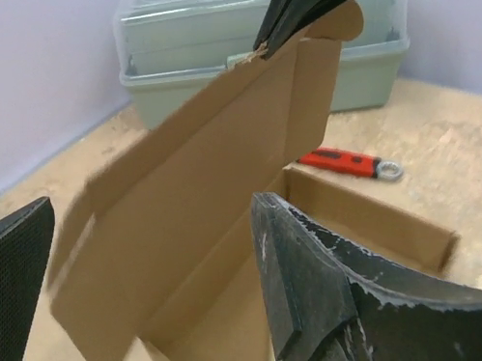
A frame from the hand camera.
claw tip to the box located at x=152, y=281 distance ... 22.4 cm.
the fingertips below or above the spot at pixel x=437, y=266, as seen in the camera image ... Above.
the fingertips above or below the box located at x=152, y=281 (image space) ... Above.
